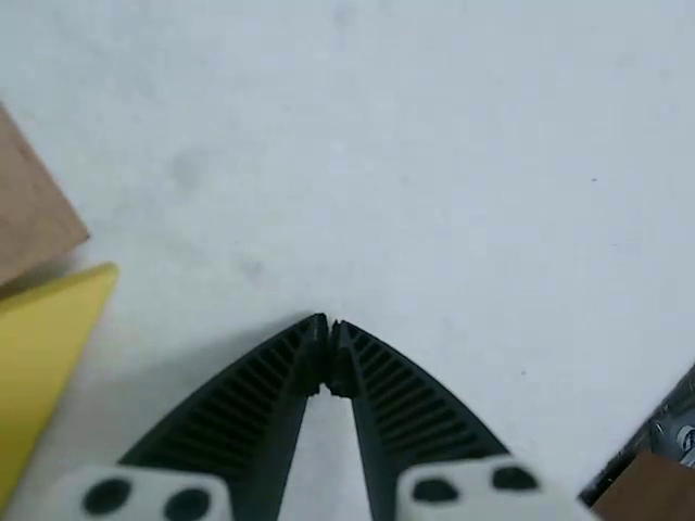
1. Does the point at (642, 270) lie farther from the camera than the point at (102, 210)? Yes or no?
yes
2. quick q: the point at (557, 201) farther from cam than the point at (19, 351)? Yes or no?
yes
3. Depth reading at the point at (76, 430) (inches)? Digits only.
4.3
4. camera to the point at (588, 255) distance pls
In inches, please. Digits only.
7.1
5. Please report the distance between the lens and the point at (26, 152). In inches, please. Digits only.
3.4
